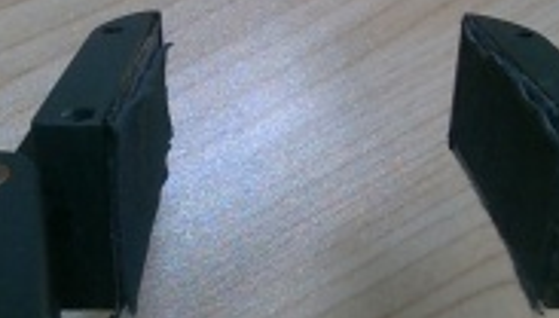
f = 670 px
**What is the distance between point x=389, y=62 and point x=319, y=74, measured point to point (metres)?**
0.017 m

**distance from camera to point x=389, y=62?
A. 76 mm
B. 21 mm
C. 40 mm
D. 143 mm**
D

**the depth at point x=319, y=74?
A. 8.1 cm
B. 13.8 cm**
B

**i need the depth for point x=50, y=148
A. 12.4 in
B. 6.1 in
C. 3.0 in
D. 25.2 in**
C

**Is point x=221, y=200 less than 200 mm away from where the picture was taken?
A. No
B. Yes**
B

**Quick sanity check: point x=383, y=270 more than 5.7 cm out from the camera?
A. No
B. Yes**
B

